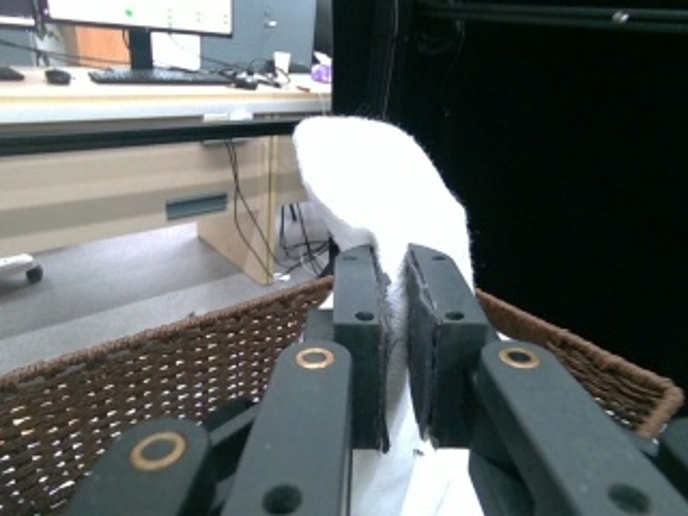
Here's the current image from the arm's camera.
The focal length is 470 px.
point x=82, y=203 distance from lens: 1328 millimeters.
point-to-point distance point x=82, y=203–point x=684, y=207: 1395 millimeters.
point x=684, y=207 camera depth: 563 millimeters.
